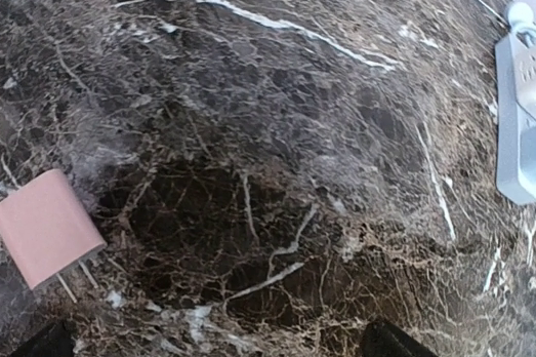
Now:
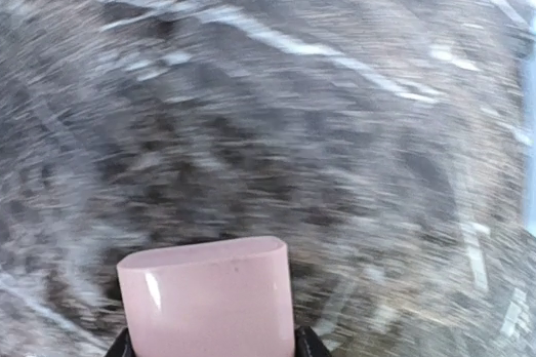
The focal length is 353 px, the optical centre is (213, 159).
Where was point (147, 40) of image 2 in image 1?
[147, 15]
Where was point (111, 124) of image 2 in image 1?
[115, 73]
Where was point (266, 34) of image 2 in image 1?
[245, 12]
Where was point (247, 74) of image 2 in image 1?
[226, 40]
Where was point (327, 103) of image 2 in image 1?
[292, 64]
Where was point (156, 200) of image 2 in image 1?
[147, 129]
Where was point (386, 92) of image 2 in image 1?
[348, 59]
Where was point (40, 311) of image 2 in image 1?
hidden
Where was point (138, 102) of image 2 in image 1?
[138, 58]
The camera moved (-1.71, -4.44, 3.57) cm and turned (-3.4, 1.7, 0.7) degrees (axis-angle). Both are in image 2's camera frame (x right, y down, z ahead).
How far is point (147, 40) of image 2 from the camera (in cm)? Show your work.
Match in image 1: (147, 15)
Lens distortion: too large to triangulate
Depth ≈ 16.8 cm
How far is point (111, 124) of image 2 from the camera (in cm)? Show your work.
Match in image 1: (115, 73)
Lens distortion: small
Corrected for the turn = (115, 73) rotated by (3.4, -1.7, -0.7) degrees = (101, 51)
Disparity in y = 51 − 124 = -73 px
Pixels from centre = 51 − 159 = -108 px
Depth = (focal length × move down − pixels from centre × move ahead) ÷ disparity = (353 × (-4.44) − (-108) × 3.57) ÷ (-73) = (-1567.32 − (-385.56)) ÷ (-73) = -1181.76 ÷ (-73) = 16.2 cm
